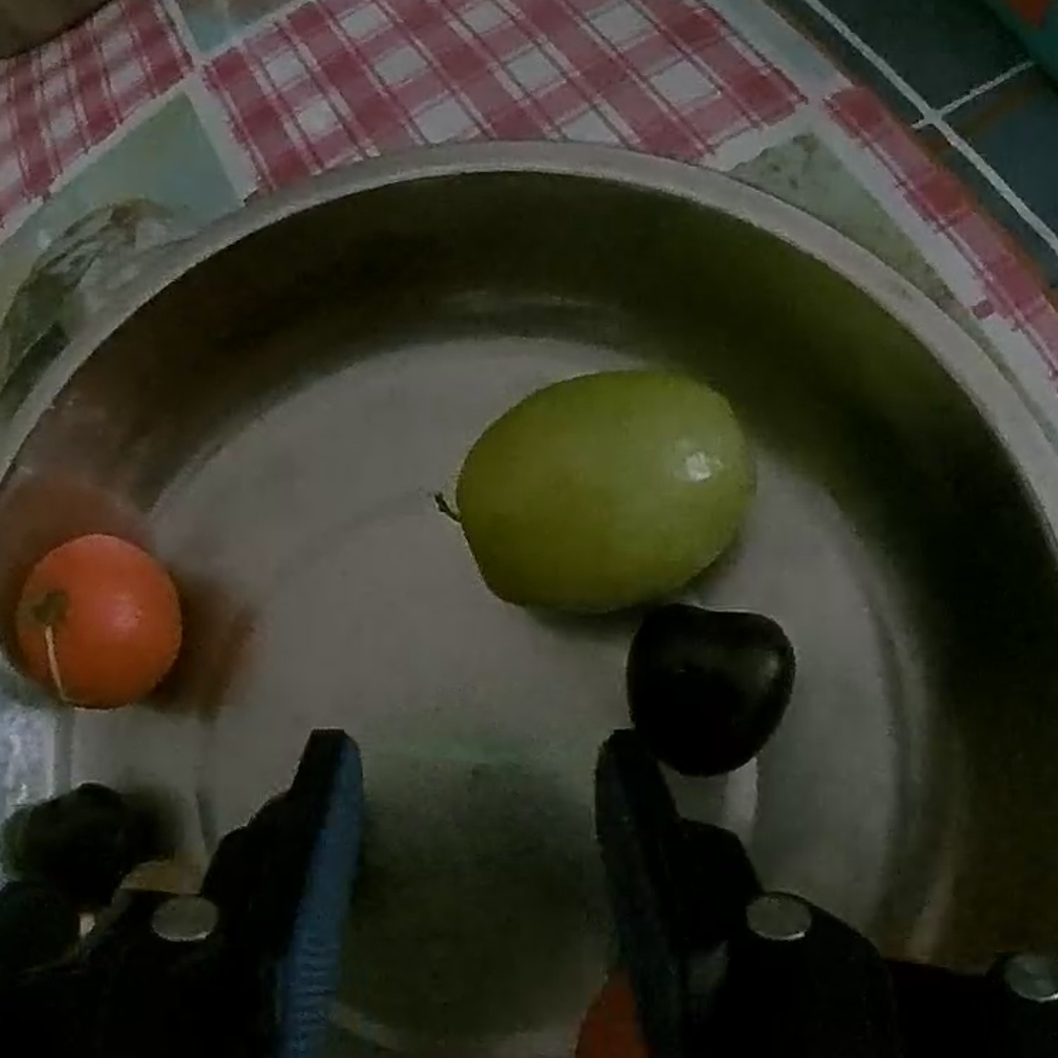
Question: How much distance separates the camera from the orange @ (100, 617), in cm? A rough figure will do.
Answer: 16

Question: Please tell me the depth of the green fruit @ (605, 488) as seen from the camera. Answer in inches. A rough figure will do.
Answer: 5

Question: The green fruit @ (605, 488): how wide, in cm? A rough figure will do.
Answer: 5

